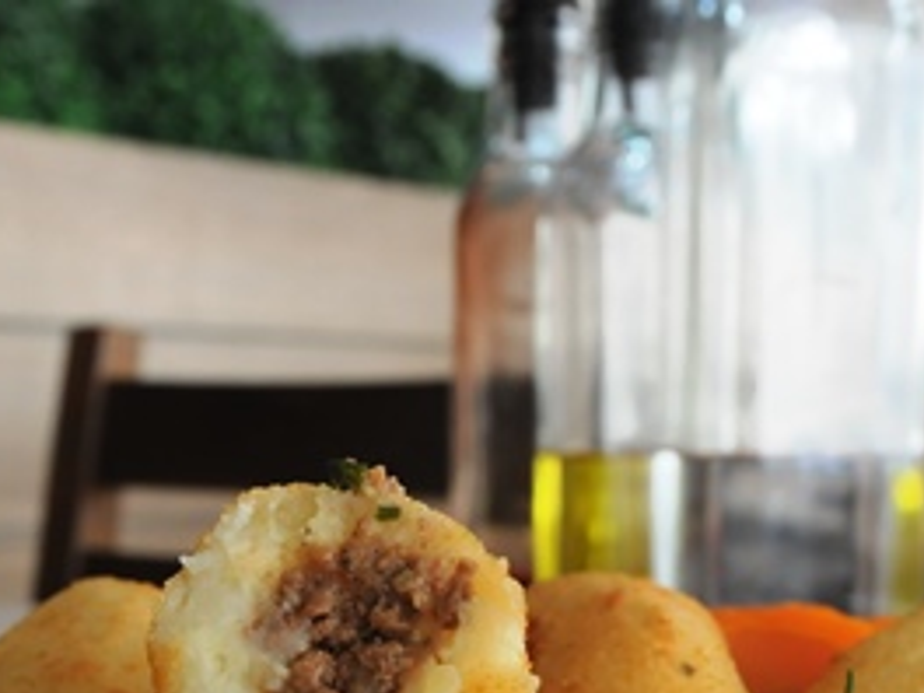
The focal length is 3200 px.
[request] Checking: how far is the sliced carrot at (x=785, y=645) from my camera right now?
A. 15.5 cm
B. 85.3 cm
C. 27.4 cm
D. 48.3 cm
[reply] D. 48.3 cm
